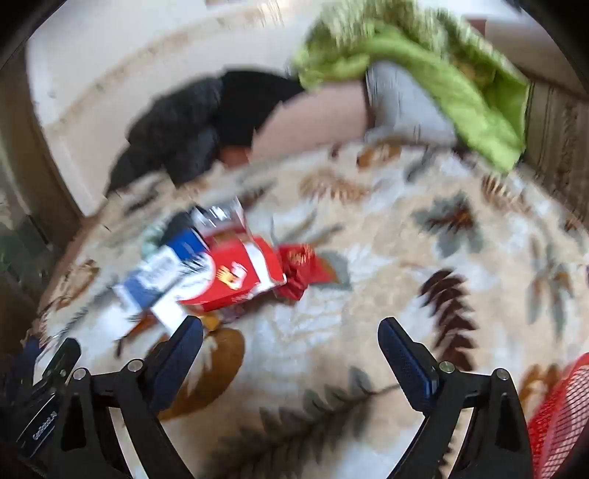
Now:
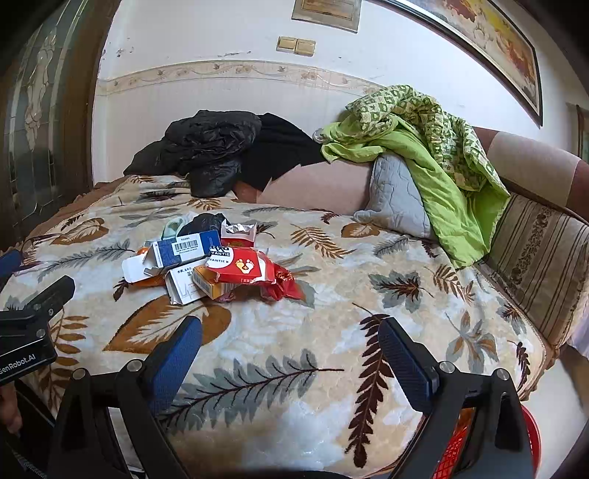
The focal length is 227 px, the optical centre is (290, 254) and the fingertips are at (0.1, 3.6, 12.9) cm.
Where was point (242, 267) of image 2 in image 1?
[229, 280]
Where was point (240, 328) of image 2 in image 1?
[258, 357]
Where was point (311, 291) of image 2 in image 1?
[342, 263]
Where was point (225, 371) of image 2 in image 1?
[254, 430]
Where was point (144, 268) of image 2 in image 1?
[126, 317]
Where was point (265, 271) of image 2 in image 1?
[266, 269]
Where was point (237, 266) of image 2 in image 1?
[223, 282]
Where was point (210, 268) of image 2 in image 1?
[185, 301]
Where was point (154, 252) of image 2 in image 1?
[125, 298]
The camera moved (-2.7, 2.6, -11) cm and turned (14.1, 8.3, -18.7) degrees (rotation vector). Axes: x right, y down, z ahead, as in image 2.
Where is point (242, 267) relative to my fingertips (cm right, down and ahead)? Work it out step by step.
Match in image 1: (229, 280)
Lens distortion: small
With the camera's turn undone = (229, 280) rotated by (-14.1, -8.3, 18.7) degrees = (173, 312)
Shift in x = 173 - 242 = -69 px
Pixels from centre = 173 - 290 = -117 px
Depth = (focal length * move right - pixels from centre * move ahead) / shift = (227 * (-2.7) - (-117) * (-11)) / (-69) = (-612.9 - 1287) / (-69) = -1899.9 / (-69) = 27.5 cm
Right of the camera ~ -6.0 cm
Down from the camera ~ 1.6 cm
Offset = (right, down, depth) - fingertips = (-6.0, 1.6, 27.5) - (0.1, 3.6, 12.9) = (-6.1, -2.0, 14.6) cm
If I closed now, would that point be between the fingertips? no
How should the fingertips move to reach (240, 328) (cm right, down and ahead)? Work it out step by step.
Match in image 1: (258, 357)
Lens distortion: small
With the camera's turn undone = (258, 357) rotated by (-14.1, -8.3, 18.7) degrees = (167, 414)
Shift in y = 414 - 328 = 86 px
Pixels from centre = 414 - 254 = 160 px
Depth = (focal length * move down - pixels from centre * move ahead) / shift = (227 * 2.6 - 160 * (-11)) / 86 = (590.2 - (-1760)) / 86 = 2350.2 / 86 = 27.3 cm
Right of the camera ~ -6.4 cm
Down from the camera ~ 9.3 cm
Offset = (right, down, depth) - fingertips = (-6.4, 9.3, 27.3) - (0.1, 3.6, 12.9) = (-6.5, 5.7, 14.4) cm
If I closed now, would that point be between the fingertips? no
